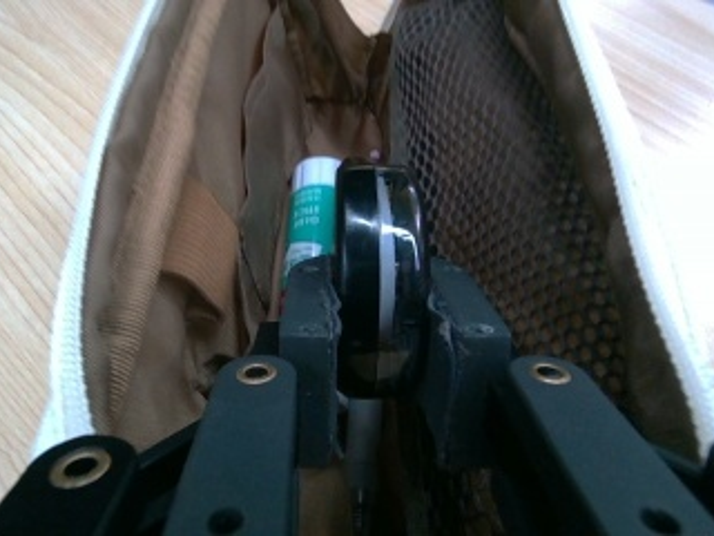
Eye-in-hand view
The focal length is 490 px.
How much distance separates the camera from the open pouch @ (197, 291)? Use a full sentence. The estimated depth of the open pouch @ (197, 291) from the camera is 9.3 cm.
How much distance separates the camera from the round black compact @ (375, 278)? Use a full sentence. The estimated depth of the round black compact @ (375, 278) from the camera is 8.7 cm.
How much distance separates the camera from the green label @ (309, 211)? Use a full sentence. The estimated depth of the green label @ (309, 211) from the camera is 17.7 cm.
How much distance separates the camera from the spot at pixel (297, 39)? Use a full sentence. The estimated depth of the spot at pixel (297, 39) from the camera is 20.0 cm.
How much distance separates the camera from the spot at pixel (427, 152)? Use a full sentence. The estimated depth of the spot at pixel (427, 152) from the camera is 15.4 cm.
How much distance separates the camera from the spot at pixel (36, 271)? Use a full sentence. The estimated depth of the spot at pixel (36, 271) from the camera is 18.4 cm.
